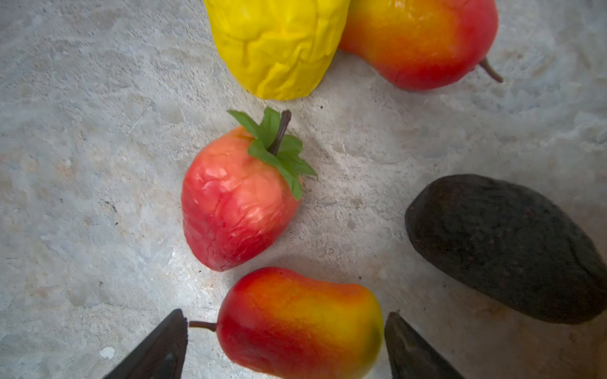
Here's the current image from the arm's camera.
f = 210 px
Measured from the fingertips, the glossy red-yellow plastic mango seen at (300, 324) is 0.2 inches away.
